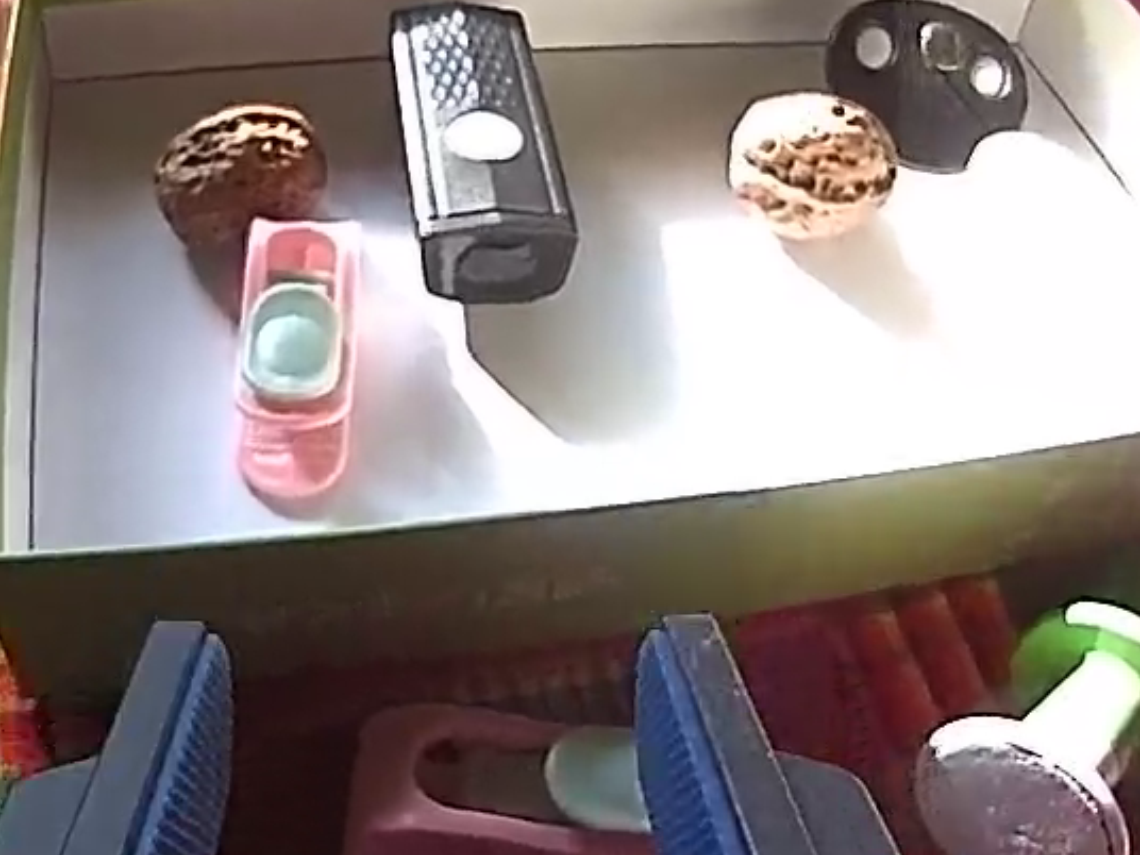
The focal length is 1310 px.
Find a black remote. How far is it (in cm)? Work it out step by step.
Location: (483, 156)
Endpoints: (407, 164), (554, 141)
Span in pixels = sqrt((554 - 407)^2 + (164 - 141)^2) = 149 px
Real span ≈ 2.6 cm
Depth = focal length * real span / span in pixels = 1310 * 2.6 / 149 = 22.9 cm
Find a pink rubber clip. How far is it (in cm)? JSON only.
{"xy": [458, 800], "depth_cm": 15.1}
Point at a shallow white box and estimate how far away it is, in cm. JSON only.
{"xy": [1049, 347], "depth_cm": 23.3}
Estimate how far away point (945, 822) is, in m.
0.157
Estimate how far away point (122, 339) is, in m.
0.218
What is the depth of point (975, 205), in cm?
25.9
